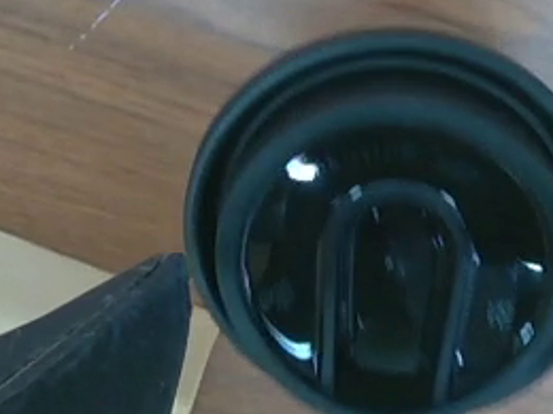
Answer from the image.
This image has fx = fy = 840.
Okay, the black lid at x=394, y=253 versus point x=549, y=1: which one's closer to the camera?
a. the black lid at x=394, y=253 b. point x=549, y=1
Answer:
a.
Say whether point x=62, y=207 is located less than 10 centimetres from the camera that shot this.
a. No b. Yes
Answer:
a.
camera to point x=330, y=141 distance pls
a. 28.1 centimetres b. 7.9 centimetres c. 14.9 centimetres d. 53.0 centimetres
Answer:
c.
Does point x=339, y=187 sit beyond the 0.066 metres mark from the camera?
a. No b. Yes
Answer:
b.
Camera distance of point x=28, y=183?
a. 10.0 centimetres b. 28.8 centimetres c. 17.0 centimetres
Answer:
b.
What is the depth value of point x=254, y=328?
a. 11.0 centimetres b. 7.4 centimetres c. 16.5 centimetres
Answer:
c.
